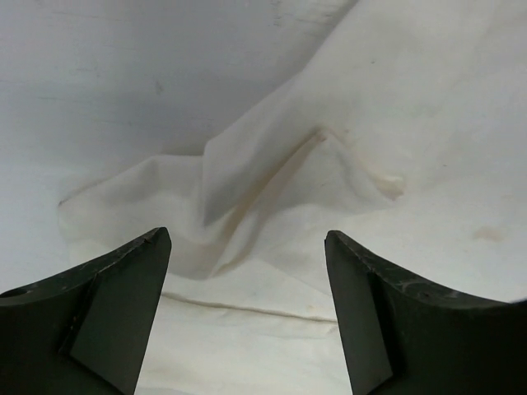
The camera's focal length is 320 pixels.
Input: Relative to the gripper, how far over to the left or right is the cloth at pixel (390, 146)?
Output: right 7.3 centimetres
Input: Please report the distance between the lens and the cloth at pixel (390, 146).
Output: roughly 16.5 centimetres
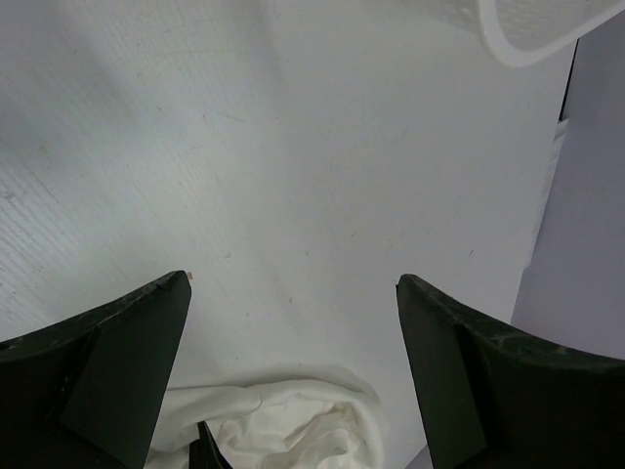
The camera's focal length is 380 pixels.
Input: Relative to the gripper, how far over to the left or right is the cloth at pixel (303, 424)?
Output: right 0.3 centimetres
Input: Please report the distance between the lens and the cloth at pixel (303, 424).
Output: roughly 40.4 centimetres
